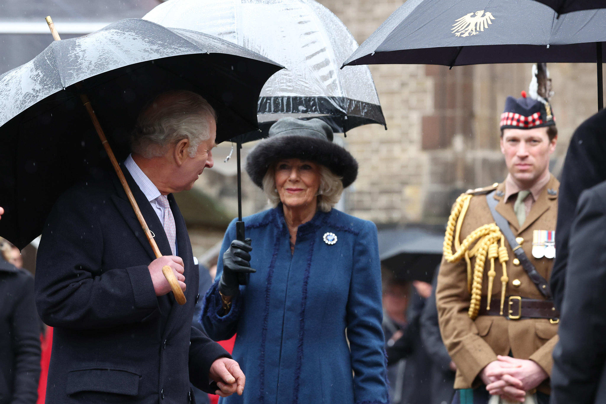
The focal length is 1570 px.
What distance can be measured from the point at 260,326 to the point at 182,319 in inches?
72.6

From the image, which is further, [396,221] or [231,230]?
[396,221]

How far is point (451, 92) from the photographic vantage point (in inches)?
991

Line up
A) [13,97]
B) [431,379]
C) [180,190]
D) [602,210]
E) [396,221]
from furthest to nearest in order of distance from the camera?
1. [396,221]
2. [431,379]
3. [180,190]
4. [13,97]
5. [602,210]

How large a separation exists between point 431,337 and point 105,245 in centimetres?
765

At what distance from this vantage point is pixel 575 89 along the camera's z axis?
90.8 feet

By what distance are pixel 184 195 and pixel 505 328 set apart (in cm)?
1865

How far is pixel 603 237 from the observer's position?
4035 millimetres

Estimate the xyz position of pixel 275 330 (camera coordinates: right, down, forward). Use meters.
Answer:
(-0.14, 0.65, 7.97)

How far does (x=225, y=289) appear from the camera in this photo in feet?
26.1

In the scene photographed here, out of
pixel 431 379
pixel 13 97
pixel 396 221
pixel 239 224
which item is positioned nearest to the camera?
pixel 13 97

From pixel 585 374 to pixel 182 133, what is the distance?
96.8 inches

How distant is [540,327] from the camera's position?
8.64 meters

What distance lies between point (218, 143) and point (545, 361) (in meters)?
2.30

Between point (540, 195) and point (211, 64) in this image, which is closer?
point (211, 64)

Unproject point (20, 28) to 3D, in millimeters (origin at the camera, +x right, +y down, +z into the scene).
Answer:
(-2274, -1393, 12656)

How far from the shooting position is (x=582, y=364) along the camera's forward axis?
4258 mm

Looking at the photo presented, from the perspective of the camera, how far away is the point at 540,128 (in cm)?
941

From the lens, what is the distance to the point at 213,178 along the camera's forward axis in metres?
27.0

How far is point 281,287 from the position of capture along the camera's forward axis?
8102mm

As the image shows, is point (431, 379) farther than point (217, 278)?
Yes

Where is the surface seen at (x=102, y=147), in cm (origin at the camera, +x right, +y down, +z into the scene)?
(-80, -22, 629)

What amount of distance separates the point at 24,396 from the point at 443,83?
1593cm
